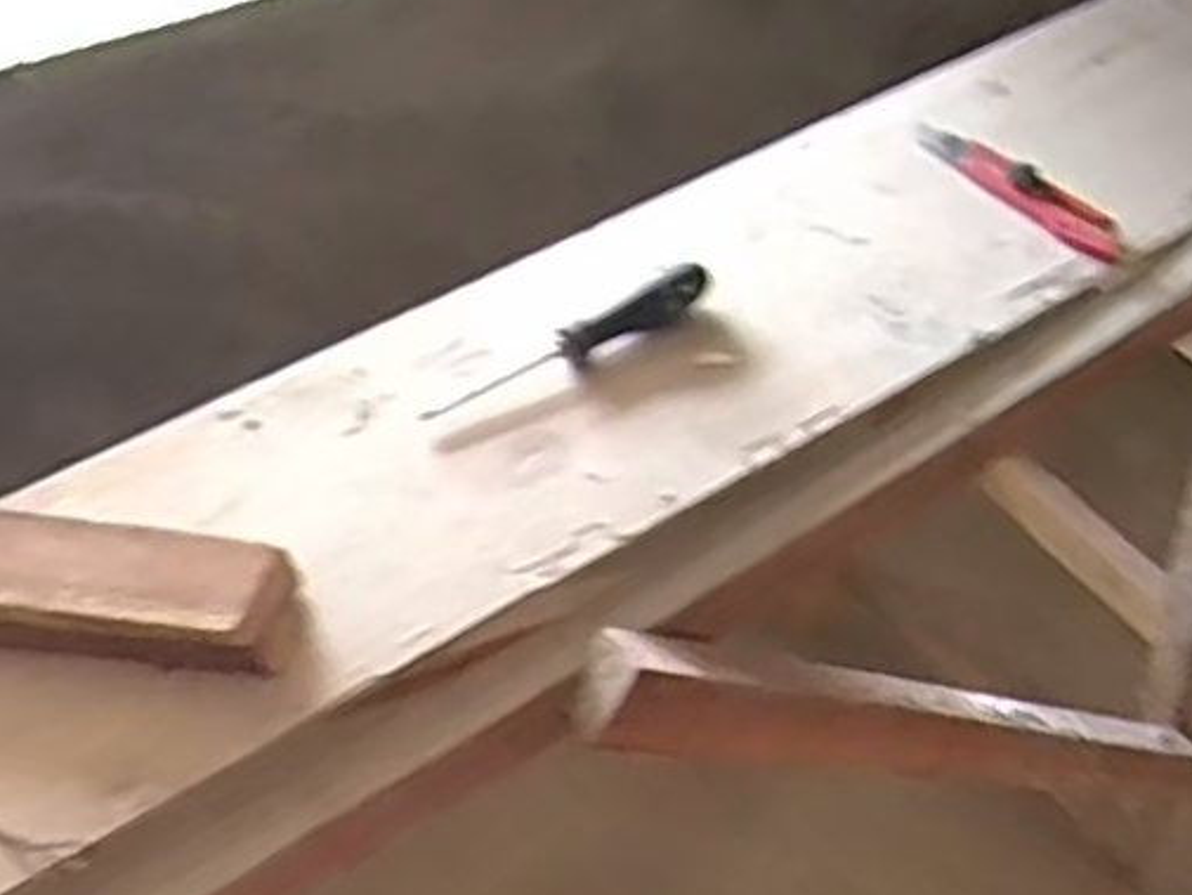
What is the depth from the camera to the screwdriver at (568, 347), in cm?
83.8
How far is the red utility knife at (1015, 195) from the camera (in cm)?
95.3
